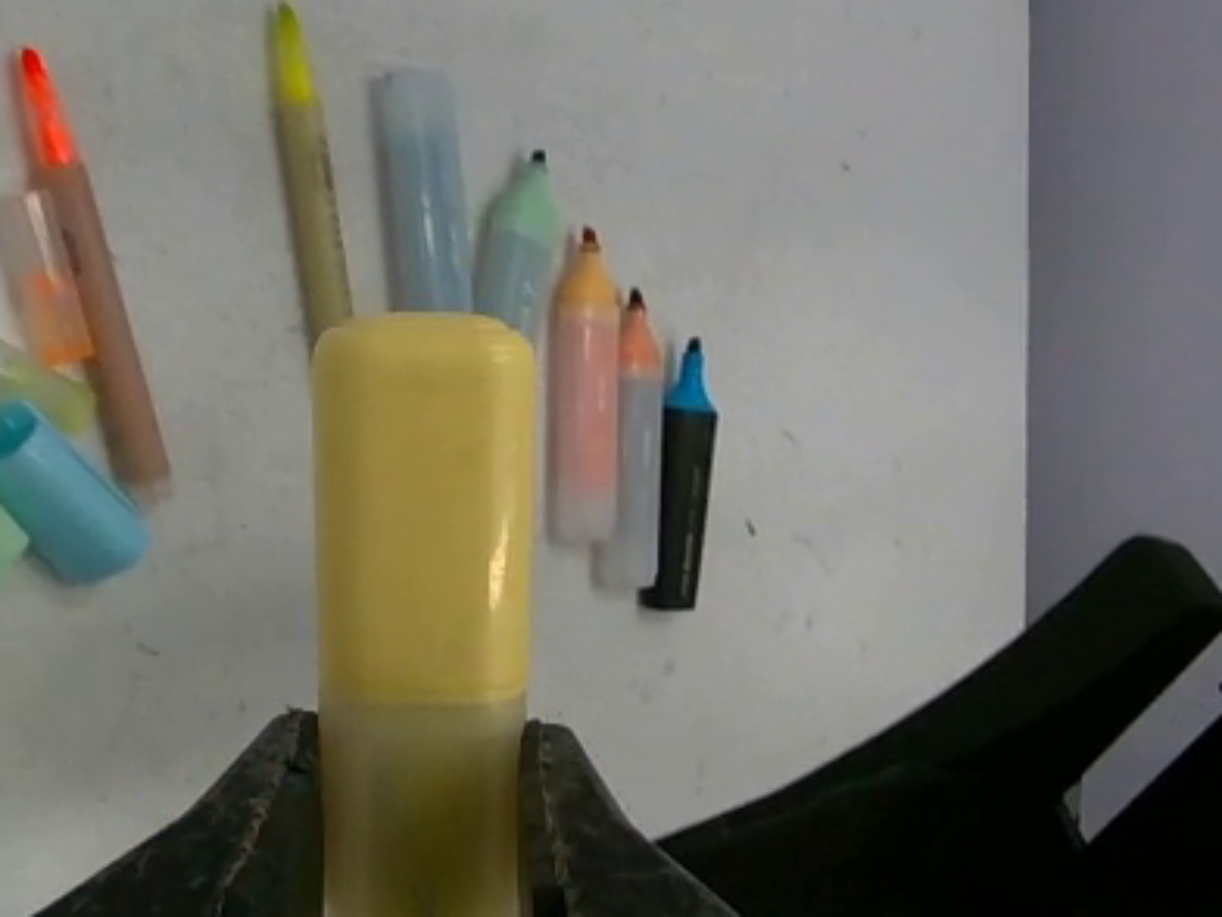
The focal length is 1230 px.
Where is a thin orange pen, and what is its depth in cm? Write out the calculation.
Location: (138, 456)
Edges: (25, 48), (150, 499)
Apparent span = sqrt((150 - 25)^2 + (499 - 48)^2) = 468 px
Real span ≈ 10.6 cm
Distance = focal length * real span / apparent span = 1230 * 10.6 / 468 = 27.9 cm
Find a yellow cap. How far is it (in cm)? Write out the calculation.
Location: (422, 394)
Edges: (423, 316), (423, 703)
Apparent span = 703 - 316 = 387 px
Real span ≈ 4.1 cm
Distance = focal length * real span / apparent span = 1230 * 4.1 / 387 = 13.0 cm
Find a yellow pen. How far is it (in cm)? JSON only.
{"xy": [297, 107], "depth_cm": 32.1}
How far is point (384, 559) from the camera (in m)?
0.130
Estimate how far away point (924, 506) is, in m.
0.599
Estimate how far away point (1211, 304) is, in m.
0.654
